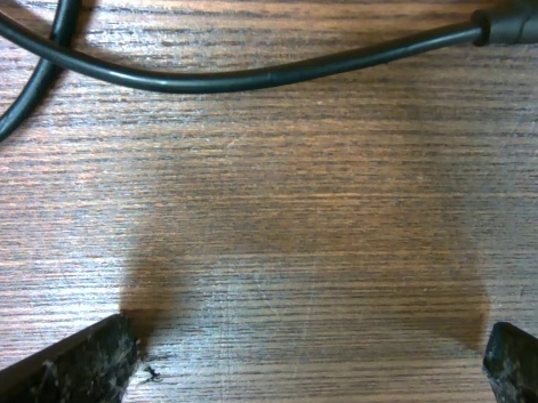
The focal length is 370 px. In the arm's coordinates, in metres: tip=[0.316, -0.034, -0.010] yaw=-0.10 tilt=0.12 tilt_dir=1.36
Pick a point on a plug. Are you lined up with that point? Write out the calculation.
Plug: at (524, 22)
Where the gripper would land: (312, 328)
Gap right in the picture ≈ 0.039 m
Gap up in the picture ≈ 0.073 m
Picture right, in the arm's axes = (cos(yaw), sin(yaw)) = (cos(-0.10), sin(-0.10)) = (0.995, -0.100)
Picture up, in the arm's axes = (-sin(yaw), cos(yaw)) = (0.100, 0.995)
Move = gap right × picture right + gap up × picture up = 0.039 × (0.995, -0.100) + 0.073 × (0.100, 0.995) = (0.046, 0.069) m
Goal = tip + move = (0.316, -0.034) + (0.046, 0.069) = (0.362, 0.035) m
Length of the move = √(0.046² + 0.069²) = 0.083 m
Lined up (within 0.02 m)? 0.083 ≥ 0.02, so no
